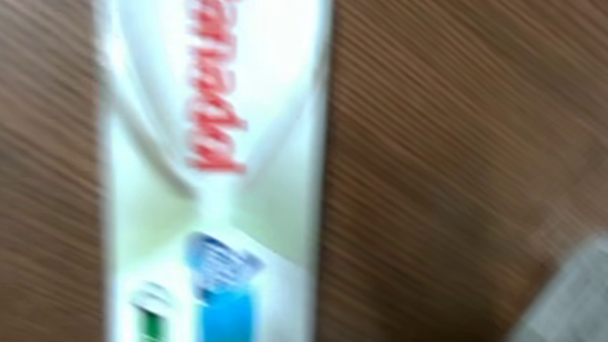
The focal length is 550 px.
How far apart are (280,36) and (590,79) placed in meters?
0.107

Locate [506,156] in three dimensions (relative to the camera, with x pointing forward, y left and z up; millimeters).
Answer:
(172, -65, 4)

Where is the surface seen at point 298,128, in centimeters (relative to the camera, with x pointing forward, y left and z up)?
(13.5, 0.1, 1.0)

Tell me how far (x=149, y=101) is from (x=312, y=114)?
3.8 cm

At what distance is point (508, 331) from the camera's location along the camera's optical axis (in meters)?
0.181

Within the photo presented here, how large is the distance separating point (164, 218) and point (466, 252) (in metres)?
0.097

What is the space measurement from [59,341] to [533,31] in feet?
0.552

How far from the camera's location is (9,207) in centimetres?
14.8

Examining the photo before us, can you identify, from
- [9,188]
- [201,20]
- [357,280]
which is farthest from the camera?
[357,280]

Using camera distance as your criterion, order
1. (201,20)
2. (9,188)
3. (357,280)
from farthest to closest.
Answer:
(357,280) → (9,188) → (201,20)

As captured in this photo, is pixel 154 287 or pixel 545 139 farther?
pixel 545 139

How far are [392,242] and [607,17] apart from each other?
0.323 ft

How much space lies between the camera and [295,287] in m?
0.141

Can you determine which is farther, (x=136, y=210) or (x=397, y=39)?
(x=397, y=39)

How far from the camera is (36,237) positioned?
150 mm

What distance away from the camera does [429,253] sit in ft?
0.563

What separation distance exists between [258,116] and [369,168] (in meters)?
0.046

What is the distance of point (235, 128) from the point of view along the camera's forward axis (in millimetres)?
131

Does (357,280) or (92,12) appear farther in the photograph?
(357,280)

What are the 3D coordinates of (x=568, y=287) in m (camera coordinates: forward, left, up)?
(0.168, -0.085, -0.037)

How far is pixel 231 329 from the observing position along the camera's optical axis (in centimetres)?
13.8

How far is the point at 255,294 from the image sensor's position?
0.454 ft

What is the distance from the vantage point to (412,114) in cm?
16.4
